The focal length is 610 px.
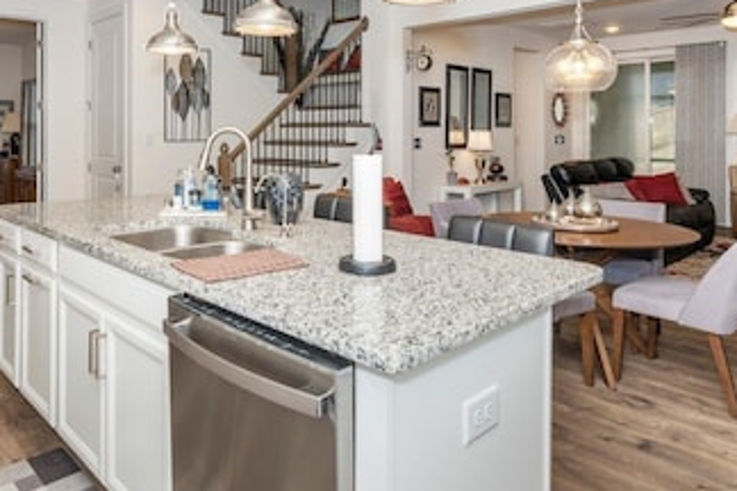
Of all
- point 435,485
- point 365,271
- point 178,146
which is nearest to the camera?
point 435,485

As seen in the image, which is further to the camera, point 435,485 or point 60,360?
point 60,360

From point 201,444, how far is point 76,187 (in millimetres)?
5029

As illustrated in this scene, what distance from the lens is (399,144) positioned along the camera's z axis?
19.5ft

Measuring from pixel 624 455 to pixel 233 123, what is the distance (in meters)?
4.65

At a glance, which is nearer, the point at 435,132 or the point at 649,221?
the point at 649,221

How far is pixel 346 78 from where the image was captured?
6594mm

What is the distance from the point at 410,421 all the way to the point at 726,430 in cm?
227

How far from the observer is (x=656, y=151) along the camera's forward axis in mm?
8903

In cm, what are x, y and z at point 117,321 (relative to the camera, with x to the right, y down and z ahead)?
(-78, 23, 186)

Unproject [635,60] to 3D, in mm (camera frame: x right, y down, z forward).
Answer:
(3645, -2625, 8783)

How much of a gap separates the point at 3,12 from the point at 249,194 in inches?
169

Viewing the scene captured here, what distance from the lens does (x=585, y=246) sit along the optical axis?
3429mm

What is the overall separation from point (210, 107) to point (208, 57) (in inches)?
19.7

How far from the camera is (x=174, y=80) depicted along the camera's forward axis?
17.8ft

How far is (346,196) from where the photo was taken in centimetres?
340

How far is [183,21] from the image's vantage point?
544cm

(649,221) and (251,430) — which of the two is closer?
(251,430)

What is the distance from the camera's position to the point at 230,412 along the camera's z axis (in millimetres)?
1381

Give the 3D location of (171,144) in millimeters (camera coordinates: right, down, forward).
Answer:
(-1861, -959, 5511)

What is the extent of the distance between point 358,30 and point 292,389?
5.20 meters

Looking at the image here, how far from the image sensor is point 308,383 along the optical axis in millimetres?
1195

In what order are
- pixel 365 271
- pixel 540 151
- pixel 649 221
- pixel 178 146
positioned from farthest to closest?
pixel 540 151 → pixel 178 146 → pixel 649 221 → pixel 365 271
